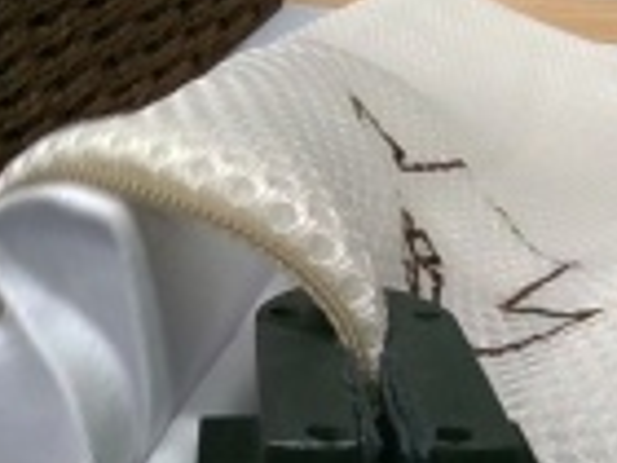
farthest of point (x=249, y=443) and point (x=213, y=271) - Point (x=213, y=271).
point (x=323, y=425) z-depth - 8.0 cm.
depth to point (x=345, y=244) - 9.9 cm.
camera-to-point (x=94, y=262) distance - 10.9 cm.
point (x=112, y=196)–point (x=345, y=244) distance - 2.7 cm.
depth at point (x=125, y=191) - 10.4 cm.
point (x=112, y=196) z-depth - 10.6 cm.
